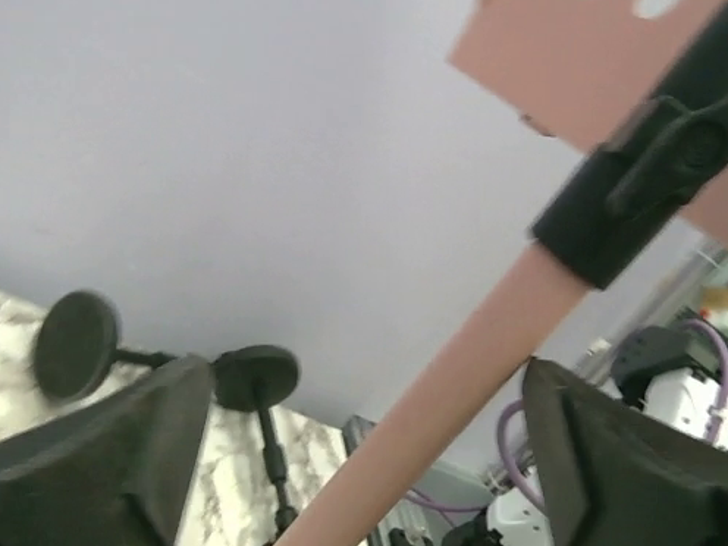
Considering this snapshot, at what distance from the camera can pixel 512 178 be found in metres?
0.755

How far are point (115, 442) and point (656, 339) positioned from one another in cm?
49.6

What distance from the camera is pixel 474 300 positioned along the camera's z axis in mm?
831

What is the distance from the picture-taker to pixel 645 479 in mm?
76

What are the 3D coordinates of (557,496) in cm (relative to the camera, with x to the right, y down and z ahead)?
(4.0, 4.7, 11.6)

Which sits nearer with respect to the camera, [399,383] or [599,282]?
[599,282]

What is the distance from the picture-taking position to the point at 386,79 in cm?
66.8

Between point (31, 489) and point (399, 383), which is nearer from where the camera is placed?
point (31, 489)

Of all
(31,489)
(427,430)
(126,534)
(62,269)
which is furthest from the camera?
(62,269)

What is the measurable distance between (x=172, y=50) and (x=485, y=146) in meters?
0.376

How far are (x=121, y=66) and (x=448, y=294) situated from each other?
1.606 ft

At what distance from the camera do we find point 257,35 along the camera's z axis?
2.046 feet

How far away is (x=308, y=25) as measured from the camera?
62.8 cm

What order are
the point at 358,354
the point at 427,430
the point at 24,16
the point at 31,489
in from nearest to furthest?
the point at 31,489 < the point at 427,430 < the point at 24,16 < the point at 358,354

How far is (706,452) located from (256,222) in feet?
2.182

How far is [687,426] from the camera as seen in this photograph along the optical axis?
41.2 cm

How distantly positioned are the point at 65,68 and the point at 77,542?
24.73 inches

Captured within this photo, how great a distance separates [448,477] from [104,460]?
2.939 feet

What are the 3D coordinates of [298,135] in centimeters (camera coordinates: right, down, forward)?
(-7.5, -15.8, 67.8)

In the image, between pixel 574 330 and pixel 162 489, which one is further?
pixel 574 330

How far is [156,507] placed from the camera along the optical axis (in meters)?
0.114

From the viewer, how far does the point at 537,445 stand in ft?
0.436

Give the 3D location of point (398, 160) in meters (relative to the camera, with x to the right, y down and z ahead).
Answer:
(0.043, -0.138, 0.715)
